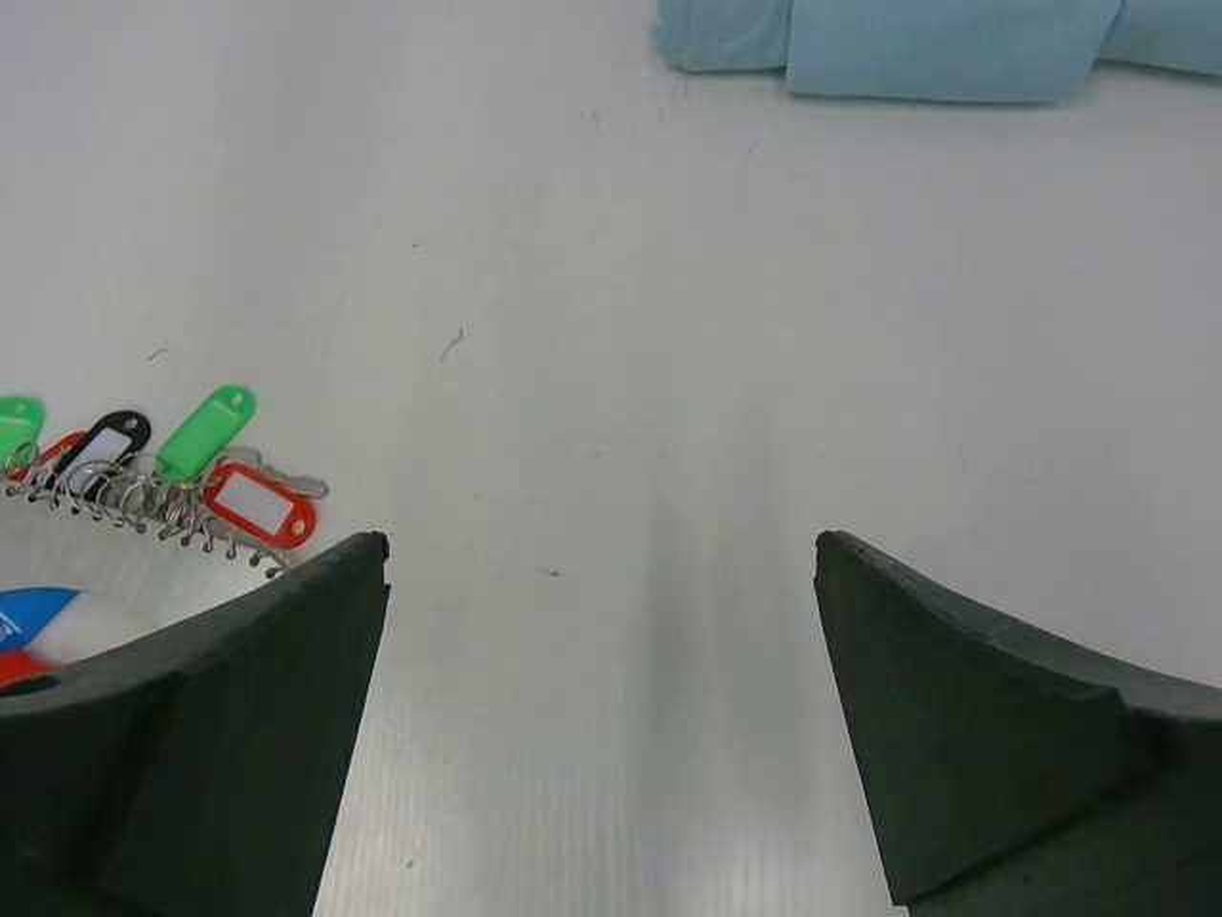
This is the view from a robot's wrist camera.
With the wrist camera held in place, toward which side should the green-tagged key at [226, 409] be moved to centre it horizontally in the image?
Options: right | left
right
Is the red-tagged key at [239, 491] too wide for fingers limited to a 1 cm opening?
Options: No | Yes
Yes
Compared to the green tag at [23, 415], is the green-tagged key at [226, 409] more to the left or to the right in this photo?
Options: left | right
right
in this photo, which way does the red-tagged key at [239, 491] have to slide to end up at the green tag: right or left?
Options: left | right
left
